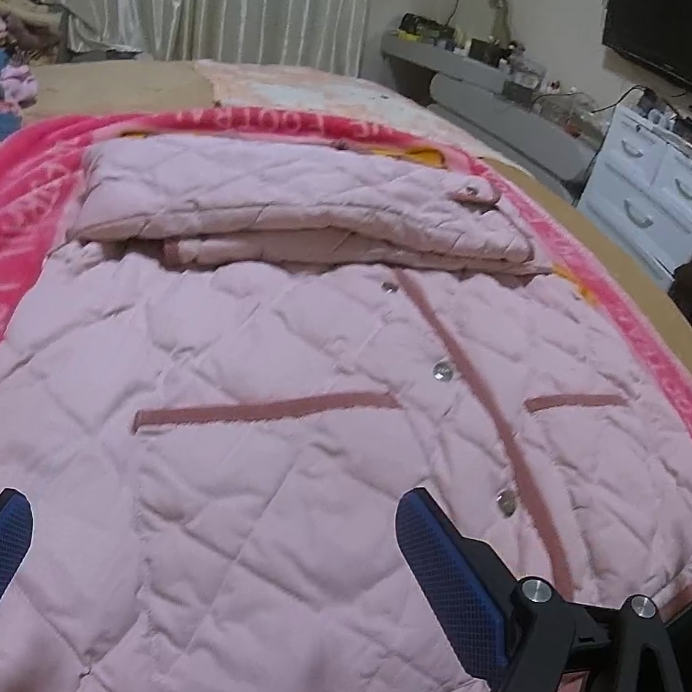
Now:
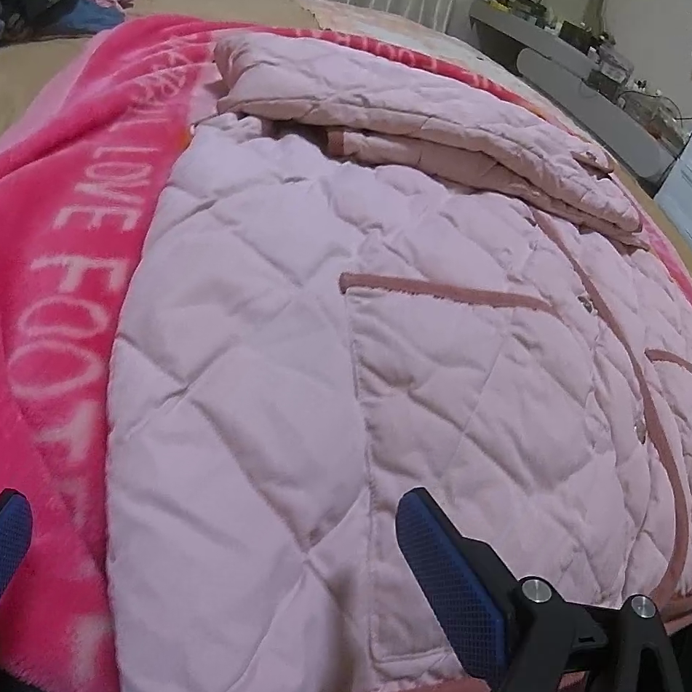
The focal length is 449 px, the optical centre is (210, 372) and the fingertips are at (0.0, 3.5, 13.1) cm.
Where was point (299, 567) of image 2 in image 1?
[79, 678]
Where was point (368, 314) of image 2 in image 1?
[152, 453]
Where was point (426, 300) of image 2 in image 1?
[214, 428]
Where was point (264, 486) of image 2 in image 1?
[47, 616]
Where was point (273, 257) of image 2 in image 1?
[71, 409]
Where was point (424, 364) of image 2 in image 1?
[195, 499]
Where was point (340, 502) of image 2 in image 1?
[111, 627]
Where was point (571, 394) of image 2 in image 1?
[386, 492]
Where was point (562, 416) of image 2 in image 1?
[365, 523]
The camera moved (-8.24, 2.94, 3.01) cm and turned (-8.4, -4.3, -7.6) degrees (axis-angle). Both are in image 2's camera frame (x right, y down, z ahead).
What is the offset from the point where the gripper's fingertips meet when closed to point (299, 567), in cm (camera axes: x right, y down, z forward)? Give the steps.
Match in image 1: (79, 678)
Lens distortion: too large to triangulate
Depth ≈ 12.8 cm
Right of the camera ≈ 2.8 cm
Down from the camera ≈ 6.1 cm
Offset = (right, down, depth) - fingertips = (2.8, 6.1, 12.8) - (0.0, 3.5, 13.1) = (2.8, 2.6, -0.3) cm
Between the fingers? no
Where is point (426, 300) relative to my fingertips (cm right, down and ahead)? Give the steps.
Match in image 1: (214, 428)
Lens distortion: too large to triangulate
Depth ≈ 18.8 cm
Right of the camera ≈ 9.9 cm
Down from the camera ≈ -3.3 cm
Offset = (right, down, depth) - fingertips = (9.9, -3.3, 18.8) - (0.0, 3.5, 13.1) = (9.9, -6.8, 5.7) cm
Between the fingers? no
